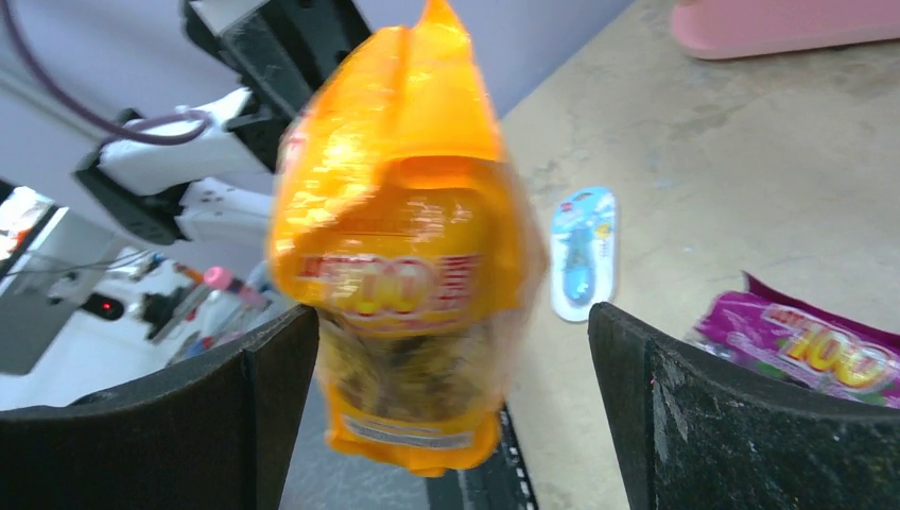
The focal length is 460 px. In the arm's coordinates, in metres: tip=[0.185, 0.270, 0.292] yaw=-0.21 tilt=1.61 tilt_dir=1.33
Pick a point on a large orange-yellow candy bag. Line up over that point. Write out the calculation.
Large orange-yellow candy bag: pixel (408, 254)
Where the gripper would land: (453, 309)
Gap right in the picture ≈ 0.011 m (as if seen from straight overhead; perspective puts the point's pixel left of the landing spot)
Gap up in the picture ≈ -0.005 m (as if seen from straight overhead; perspective puts the point's pixel above the landing spot)
Picture right, in the arm's axes = (cos(yaw), sin(yaw)) = (cos(-0.21), sin(-0.21)) = (0.978, -0.208)
Picture up, in the arm's axes = (-sin(yaw), cos(yaw)) = (0.208, 0.978)
Move = gap right × picture right + gap up × picture up = 0.011 × (0.978, -0.208) + (-0.005) × (0.208, 0.978) = (0.010, -0.007) m
Goal = tip + move = (0.185, 0.270) + (0.010, -0.007) = (0.195, 0.263) m
Distance to move = √(0.010² + (-0.007)²) = 0.012 m
Already lined up (within 0.02 m)? 0.012 < 0.02, so yes
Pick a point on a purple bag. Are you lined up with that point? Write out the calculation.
Purple bag: pixel (779, 337)
Where the gripper would land: (453, 309)
Gap right in the picture ≈ 0.071 m
Gap up in the picture ≈ 0.066 m (as if seen from straight overhead; perspective puts the point's pixel below the landing spot)
Picture right, in the arm's axes = (cos(yaw), sin(yaw)) = (cos(-0.21), sin(-0.21)) = (0.978, -0.208)
Picture up, in the arm's axes = (-sin(yaw), cos(yaw)) = (0.208, 0.978)
Move = gap right × picture right + gap up × picture up = 0.071 × (0.978, -0.208) + 0.066 × (0.208, 0.978) = (0.083, 0.050) m
Goal = tip + move = (0.185, 0.270) + (0.083, 0.050) = (0.268, 0.320) m
Distance to move = √(0.083² + 0.050²) = 0.097 m
Lined up (within 0.02 m)? 0.097 ≥ 0.02, so no
